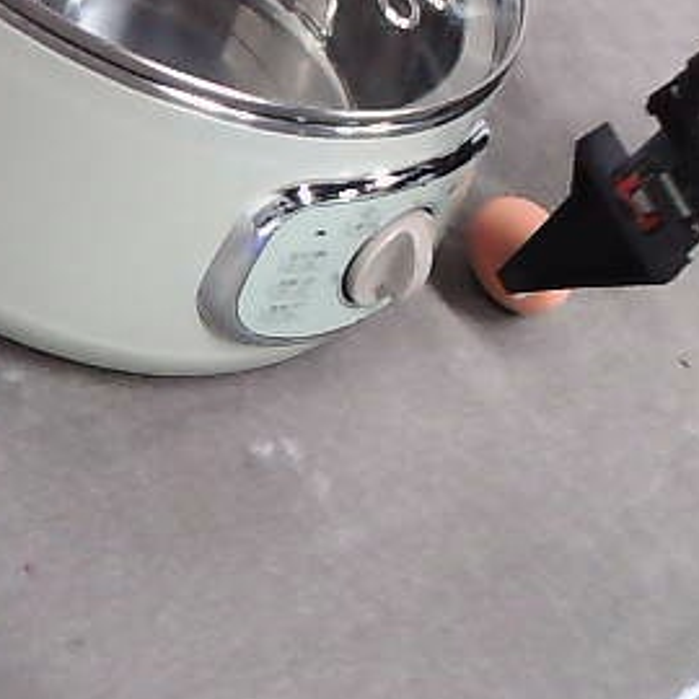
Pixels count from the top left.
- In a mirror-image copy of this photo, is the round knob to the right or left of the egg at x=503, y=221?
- Right.
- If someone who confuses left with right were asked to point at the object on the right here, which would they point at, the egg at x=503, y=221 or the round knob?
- The round knob.
